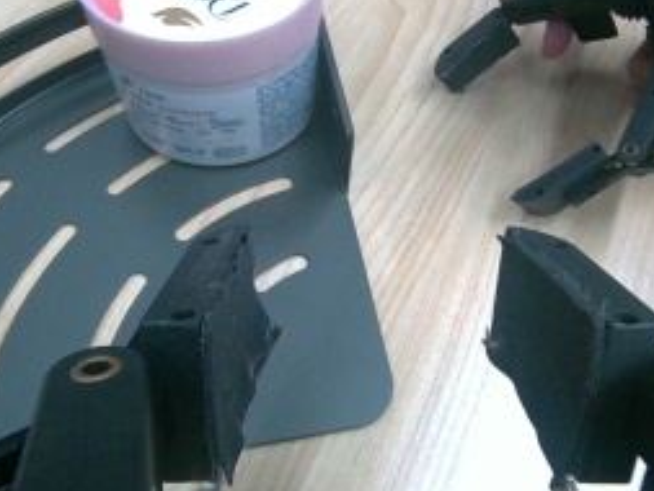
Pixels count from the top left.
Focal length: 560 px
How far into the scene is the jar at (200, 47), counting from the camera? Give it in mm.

about 197 mm

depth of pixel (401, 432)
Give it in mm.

about 199 mm

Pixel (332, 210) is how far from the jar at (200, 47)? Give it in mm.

about 86 mm

